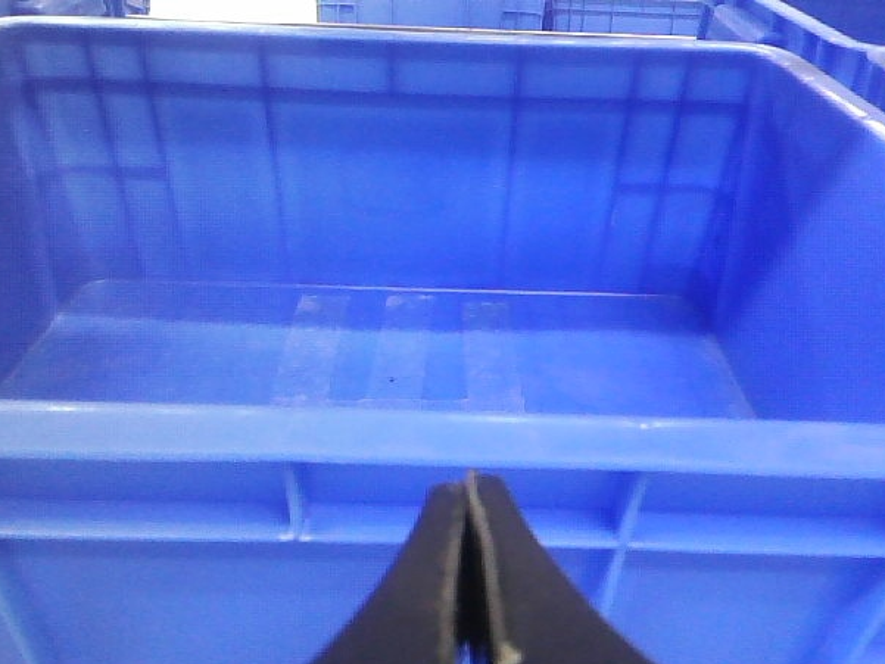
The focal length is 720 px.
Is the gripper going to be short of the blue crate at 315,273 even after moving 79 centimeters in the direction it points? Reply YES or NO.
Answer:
NO
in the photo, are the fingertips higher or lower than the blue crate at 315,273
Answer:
lower
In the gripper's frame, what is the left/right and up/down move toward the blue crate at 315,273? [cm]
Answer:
left by 8.7, then down by 4.8
